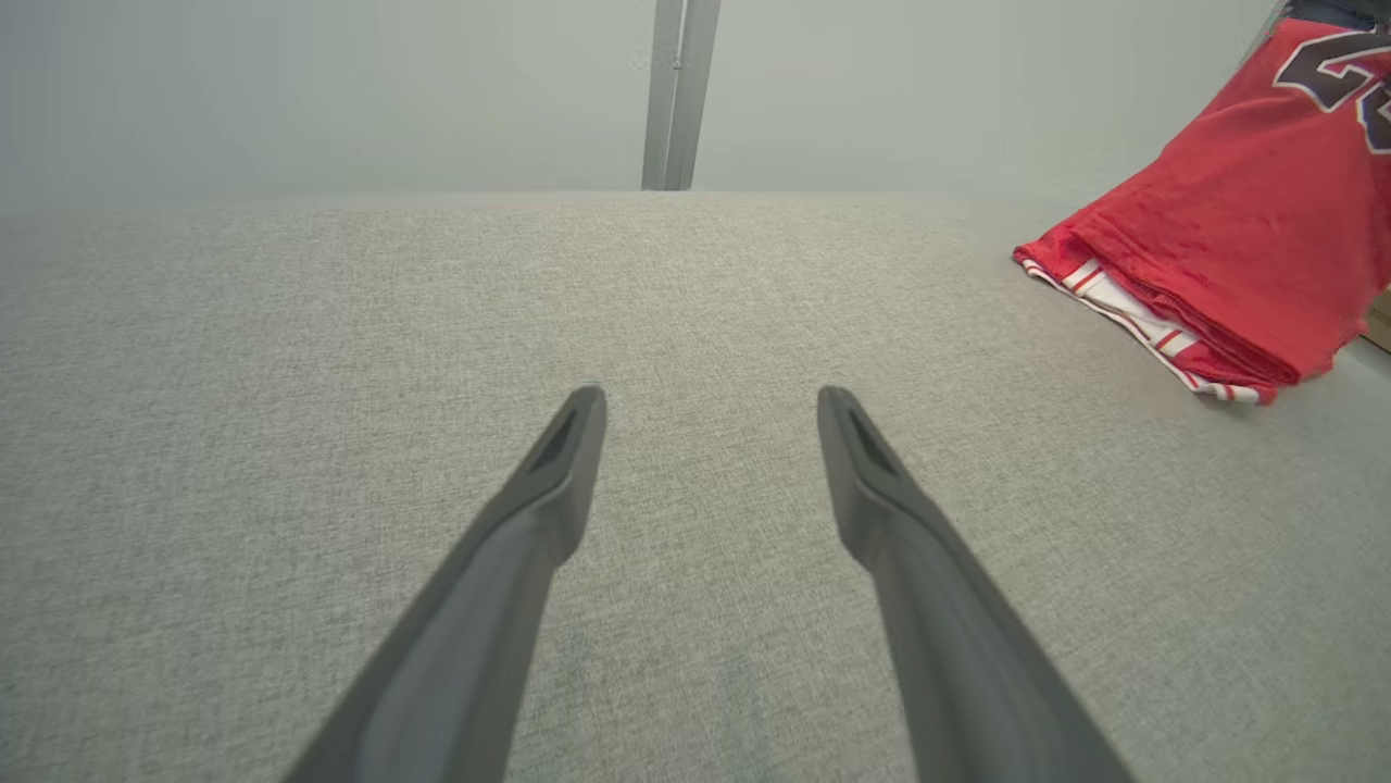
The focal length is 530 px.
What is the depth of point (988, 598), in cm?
6.3
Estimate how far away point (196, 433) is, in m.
0.173
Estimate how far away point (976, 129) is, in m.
0.820
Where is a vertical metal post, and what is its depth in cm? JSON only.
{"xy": [676, 91], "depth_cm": 63.9}
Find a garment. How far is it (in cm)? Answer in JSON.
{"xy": [1227, 251], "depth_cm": 31.1}
